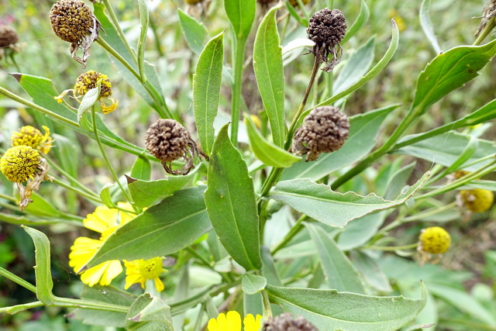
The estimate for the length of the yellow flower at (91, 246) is 3.5 centimetres.
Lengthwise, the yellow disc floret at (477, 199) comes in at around 1.7 centimetres.
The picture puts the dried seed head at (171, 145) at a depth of 18.6 centimetres.
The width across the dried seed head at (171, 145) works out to 1.3 centimetres.
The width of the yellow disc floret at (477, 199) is 1.2 centimetres.
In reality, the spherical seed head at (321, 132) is 1.9 centimetres wide.
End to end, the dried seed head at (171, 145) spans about 1.9 centimetres.
